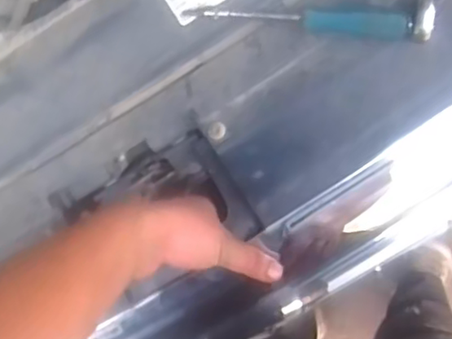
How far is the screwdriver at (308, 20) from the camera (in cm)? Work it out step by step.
Edges: (183, 11), (411, 28)
Real span across the line of sight ≈ 17.3 cm
Span in the image = √((411 - 183)² + (28 - 11)²) = 229 px
Focal length ≈ 630 px
Distance = focal length × real span / span in the image = 630 × 17.3 / 229 = 47.6 cm
